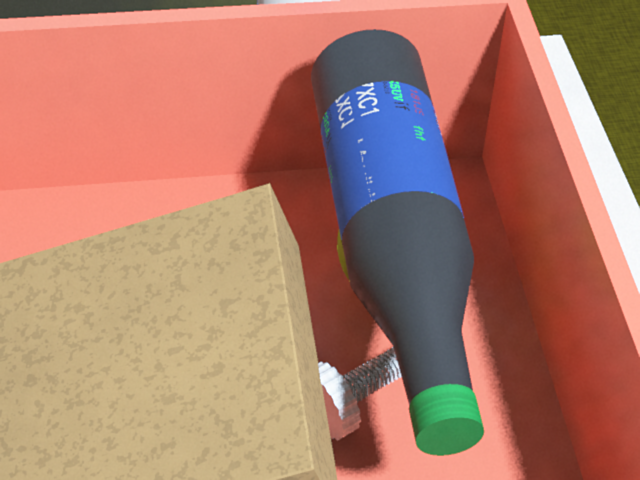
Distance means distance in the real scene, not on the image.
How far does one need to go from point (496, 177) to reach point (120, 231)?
0.273m

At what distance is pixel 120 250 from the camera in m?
0.612

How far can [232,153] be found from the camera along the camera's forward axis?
808mm

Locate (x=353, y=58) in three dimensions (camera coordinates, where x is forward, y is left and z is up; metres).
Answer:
(0.698, -0.017, 0.093)

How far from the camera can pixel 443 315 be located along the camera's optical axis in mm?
608

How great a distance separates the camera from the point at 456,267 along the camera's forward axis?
0.622 m

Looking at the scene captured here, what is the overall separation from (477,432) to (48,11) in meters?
0.614

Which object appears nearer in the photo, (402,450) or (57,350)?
(57,350)

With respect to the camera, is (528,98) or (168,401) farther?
(528,98)

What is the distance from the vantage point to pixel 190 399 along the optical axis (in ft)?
1.807

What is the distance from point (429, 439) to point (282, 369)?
7.9 cm

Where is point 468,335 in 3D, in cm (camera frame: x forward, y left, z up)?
(74.1, -8.1, -5.2)

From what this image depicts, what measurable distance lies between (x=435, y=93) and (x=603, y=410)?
0.775ft

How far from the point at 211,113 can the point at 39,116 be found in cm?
9.7

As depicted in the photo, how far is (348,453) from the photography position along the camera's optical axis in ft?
2.250

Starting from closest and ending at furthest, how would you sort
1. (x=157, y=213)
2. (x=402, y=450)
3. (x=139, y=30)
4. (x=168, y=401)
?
(x=168, y=401) → (x=402, y=450) → (x=139, y=30) → (x=157, y=213)

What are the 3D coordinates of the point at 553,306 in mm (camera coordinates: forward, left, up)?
(709, -122, -35)

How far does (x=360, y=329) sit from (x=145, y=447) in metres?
0.222

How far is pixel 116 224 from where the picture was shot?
78.9cm

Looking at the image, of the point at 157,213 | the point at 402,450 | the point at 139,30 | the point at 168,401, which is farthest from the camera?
the point at 157,213

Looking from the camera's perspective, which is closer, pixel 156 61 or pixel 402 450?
pixel 402 450

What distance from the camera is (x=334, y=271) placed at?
2.525 feet

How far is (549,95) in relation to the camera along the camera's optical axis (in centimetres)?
70.1
